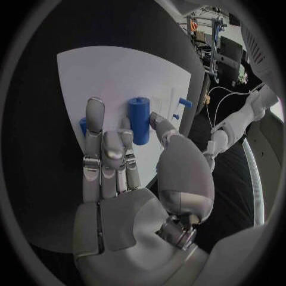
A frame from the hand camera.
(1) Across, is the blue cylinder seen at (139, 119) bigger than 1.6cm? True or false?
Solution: True
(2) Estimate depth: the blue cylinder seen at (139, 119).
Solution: 11.2cm
